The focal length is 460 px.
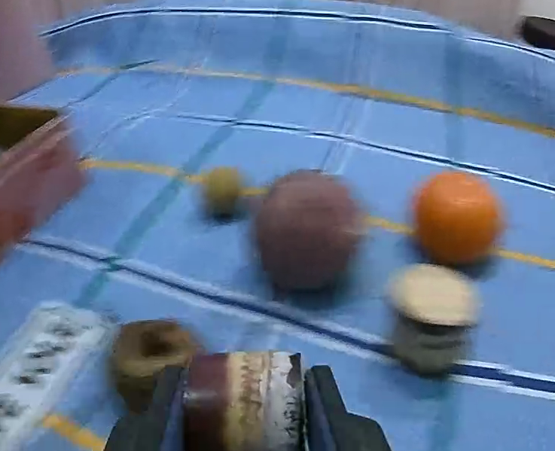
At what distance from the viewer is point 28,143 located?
0.219 m

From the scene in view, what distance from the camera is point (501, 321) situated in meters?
0.180

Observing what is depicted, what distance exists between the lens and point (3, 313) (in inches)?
7.18

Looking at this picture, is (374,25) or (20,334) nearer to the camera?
(20,334)

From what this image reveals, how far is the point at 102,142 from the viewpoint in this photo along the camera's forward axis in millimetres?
308

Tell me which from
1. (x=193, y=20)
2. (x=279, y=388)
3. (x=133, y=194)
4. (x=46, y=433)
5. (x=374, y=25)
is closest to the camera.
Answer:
(x=279, y=388)

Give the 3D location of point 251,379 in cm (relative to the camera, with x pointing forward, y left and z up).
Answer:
(10.9, 0.6, -3.8)

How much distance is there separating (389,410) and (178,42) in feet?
1.281

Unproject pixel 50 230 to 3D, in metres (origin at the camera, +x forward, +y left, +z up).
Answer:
(0.231, 0.123, -0.001)

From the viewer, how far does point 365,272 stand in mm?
205

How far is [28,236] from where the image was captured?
0.228m

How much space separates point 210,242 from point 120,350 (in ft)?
0.271

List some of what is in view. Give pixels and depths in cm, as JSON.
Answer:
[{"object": "brown nut-like fruit", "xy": [153, 351], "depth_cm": 15.2}]

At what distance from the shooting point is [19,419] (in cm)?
14.1

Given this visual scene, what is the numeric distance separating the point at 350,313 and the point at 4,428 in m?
0.144

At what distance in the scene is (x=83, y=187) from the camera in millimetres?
264

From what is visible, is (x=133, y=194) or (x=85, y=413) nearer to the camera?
(x=85, y=413)

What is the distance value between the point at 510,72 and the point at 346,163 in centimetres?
17.9
